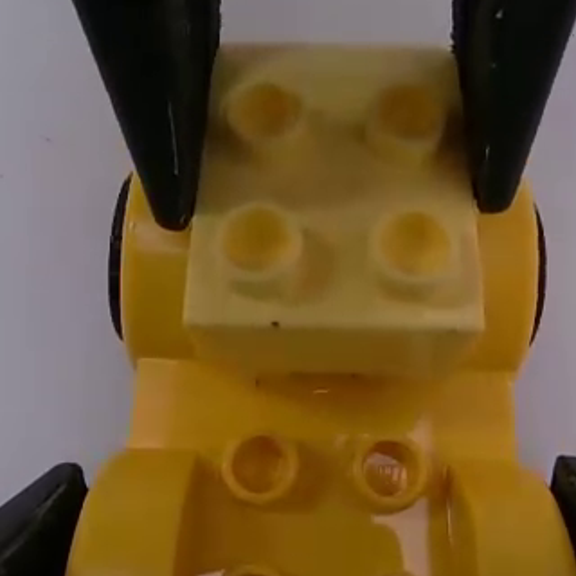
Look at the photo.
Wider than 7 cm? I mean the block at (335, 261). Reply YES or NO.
NO

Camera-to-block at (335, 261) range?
about 7.9 cm

